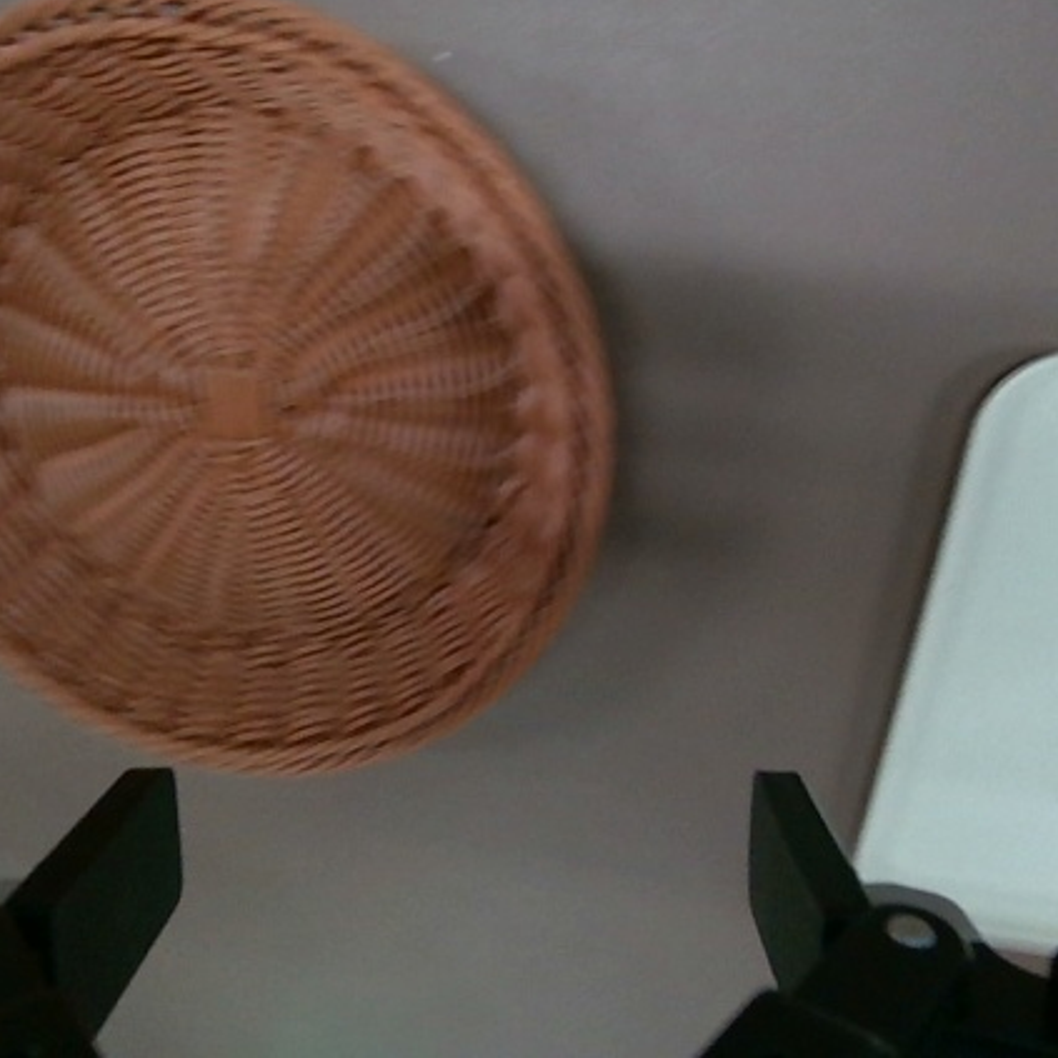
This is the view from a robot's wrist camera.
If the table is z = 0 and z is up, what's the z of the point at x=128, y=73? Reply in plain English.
The point at x=128, y=73 is 3.6 centimetres above the table.
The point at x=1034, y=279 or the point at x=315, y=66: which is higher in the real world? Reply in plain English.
Of the point at x=1034, y=279 and the point at x=315, y=66, the point at x=315, y=66 is higher.
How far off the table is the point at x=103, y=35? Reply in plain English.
Relative to the table, the height of the point at x=103, y=35 is 5.7 centimetres.
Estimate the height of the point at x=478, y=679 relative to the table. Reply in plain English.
Measured up from the table, the point at x=478, y=679 is at 5.4 centimetres.
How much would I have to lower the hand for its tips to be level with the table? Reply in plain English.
The tool tip's height over the table is 23.5 centimetres.
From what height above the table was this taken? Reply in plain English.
The camera is 36.9 centimetres above the table.
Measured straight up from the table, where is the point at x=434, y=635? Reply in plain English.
Measured up from the table, the point at x=434, y=635 is at 3.0 centimetres.
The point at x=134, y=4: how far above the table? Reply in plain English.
Measured up from the table, the point at x=134, y=4 is at 6.0 centimetres.
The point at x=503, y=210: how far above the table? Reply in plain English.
Measured up from the table, the point at x=503, y=210 is at 5.6 centimetres.
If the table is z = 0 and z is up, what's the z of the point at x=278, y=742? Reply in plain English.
Measured up from the table, the point at x=278, y=742 is at 4.7 centimetres.
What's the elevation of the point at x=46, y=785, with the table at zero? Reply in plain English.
Relative to the table, the height of the point at x=46, y=785 is 0.0 centimetres.
